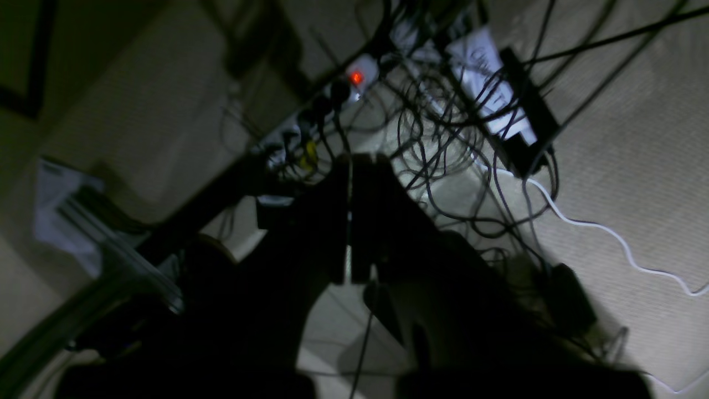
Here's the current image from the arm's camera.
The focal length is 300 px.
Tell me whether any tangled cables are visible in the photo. Yes, a tangle of thin dark cables is visible.
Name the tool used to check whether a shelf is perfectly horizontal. A spirit level
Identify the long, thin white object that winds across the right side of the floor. It is a white cable.
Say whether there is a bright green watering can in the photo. No, there is no bright green watering can in the photo.
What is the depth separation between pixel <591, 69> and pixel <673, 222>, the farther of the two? ~10.5cm
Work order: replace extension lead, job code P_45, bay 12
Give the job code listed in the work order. P_45
